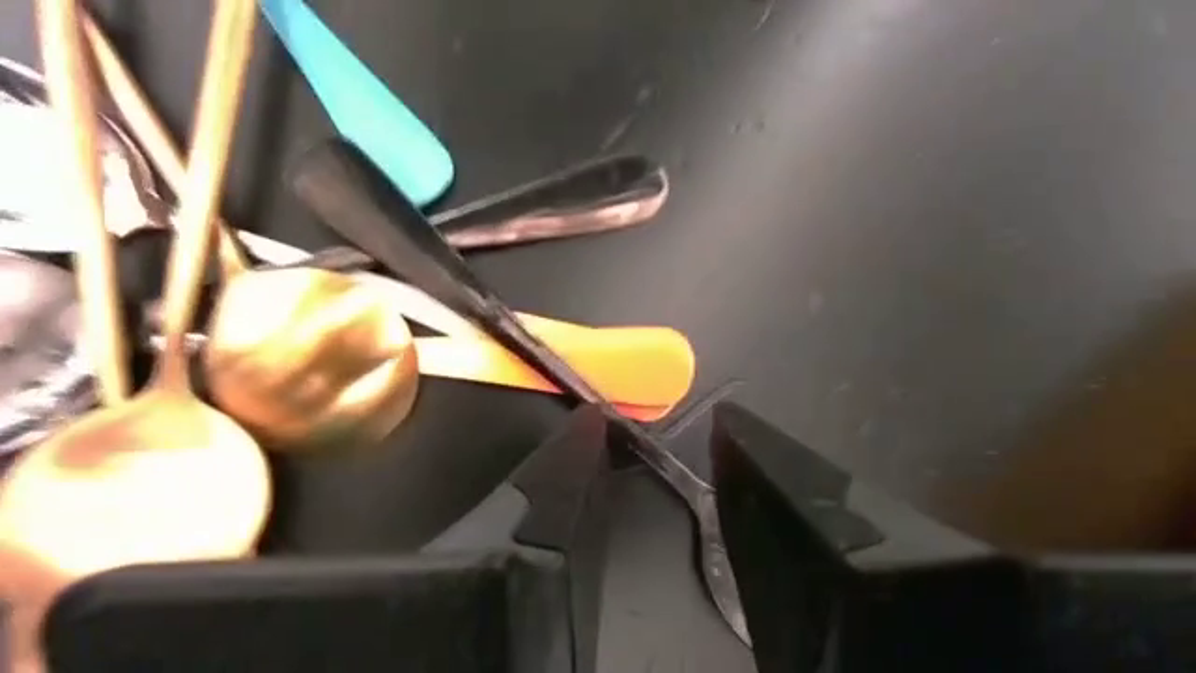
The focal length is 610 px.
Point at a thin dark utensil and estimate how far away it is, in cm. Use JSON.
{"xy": [342, 187], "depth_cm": 12.7}
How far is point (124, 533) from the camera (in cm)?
10.1
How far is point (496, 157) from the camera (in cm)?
14.5
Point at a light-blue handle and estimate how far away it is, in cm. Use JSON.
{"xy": [370, 114], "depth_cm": 13.8}
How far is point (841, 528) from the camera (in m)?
0.062
